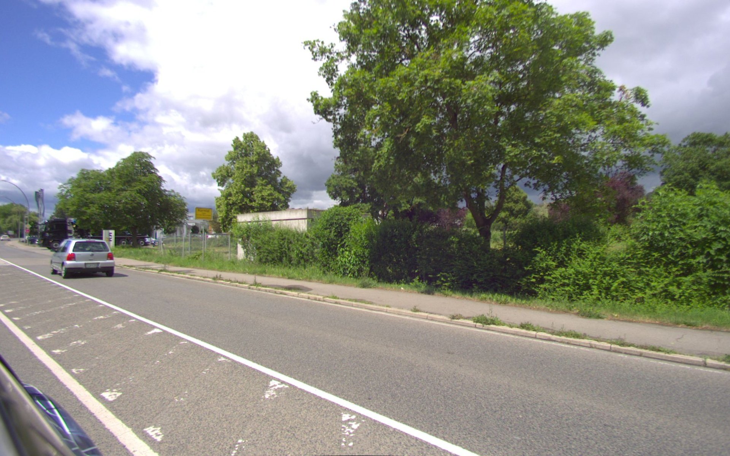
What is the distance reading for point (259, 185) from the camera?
3747cm

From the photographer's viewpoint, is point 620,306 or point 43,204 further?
point 43,204

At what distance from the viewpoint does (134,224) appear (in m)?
39.7

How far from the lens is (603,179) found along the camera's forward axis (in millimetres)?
10306

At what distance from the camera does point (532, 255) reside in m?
10.0

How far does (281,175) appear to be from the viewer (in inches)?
1600

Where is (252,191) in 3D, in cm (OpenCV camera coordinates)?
(-1049, -338, 3713)

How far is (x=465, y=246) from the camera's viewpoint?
10.9 meters

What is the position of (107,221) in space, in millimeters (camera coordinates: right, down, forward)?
(-25605, -539, 38521)

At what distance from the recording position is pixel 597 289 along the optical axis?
8714 mm

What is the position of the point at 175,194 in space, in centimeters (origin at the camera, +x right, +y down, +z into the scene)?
(-2163, -369, 4467)

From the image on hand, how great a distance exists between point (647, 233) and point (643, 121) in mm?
2650

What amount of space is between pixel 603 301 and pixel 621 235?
157cm

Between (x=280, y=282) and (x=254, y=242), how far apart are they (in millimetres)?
5866

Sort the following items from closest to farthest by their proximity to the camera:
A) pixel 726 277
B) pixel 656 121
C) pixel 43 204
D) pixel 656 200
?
pixel 726 277 → pixel 656 200 → pixel 656 121 → pixel 43 204

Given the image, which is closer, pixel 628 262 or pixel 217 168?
pixel 628 262

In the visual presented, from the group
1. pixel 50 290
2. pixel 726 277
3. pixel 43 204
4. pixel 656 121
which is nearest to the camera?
pixel 726 277

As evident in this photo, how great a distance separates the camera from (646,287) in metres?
8.25

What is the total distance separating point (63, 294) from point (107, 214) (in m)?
34.3

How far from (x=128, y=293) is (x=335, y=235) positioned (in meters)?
6.92

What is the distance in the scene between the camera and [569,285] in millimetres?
9042

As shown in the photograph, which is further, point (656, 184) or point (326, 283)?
point (326, 283)

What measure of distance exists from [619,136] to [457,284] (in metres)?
5.75
